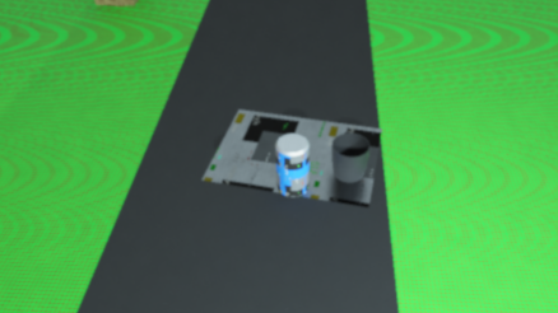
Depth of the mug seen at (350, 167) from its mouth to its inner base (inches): 3 inches
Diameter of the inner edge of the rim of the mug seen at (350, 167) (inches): 3 inches
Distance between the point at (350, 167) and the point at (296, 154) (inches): 5 inches
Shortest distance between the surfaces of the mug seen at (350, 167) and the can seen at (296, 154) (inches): 2 inches
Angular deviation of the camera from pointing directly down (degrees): 48°
